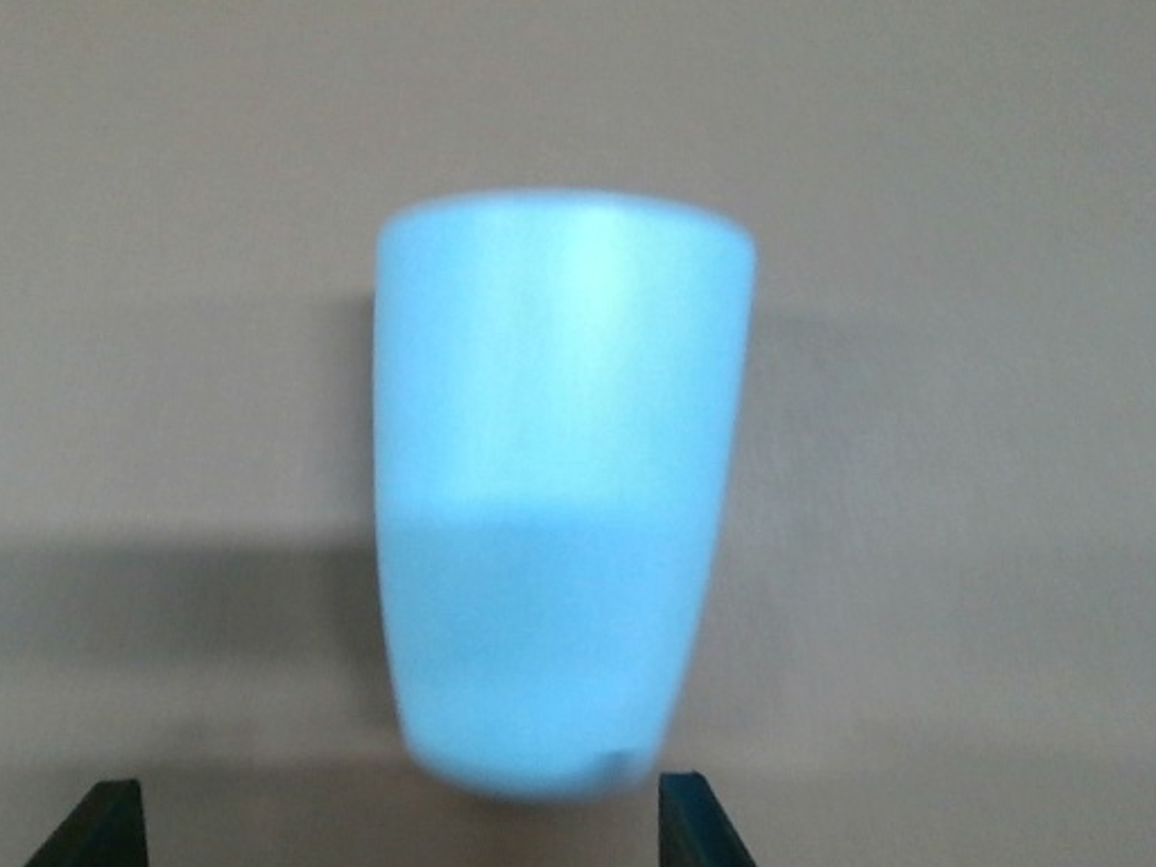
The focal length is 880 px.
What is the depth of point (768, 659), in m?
0.211
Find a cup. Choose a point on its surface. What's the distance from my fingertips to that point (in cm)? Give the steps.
Where the fingertips would meet: at (404, 800), depth ≈ 16.4 cm
Cup: at (559, 490), depth ≈ 14.3 cm
Forward = object depth - fingertip depth = 14.3 - 16.4 = -2.1 cm
Right of the fingertips ≈ 2.7 cm
Down from the fingertips ≈ -5.8 cm
Distance = sqrt(forward^2 + right^2 + down^2) = sqrt((-2.1)^2 + 2.7^2 + (-5.8)^2) = 6.7 cm
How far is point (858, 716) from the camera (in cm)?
21.0
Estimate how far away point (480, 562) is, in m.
0.148
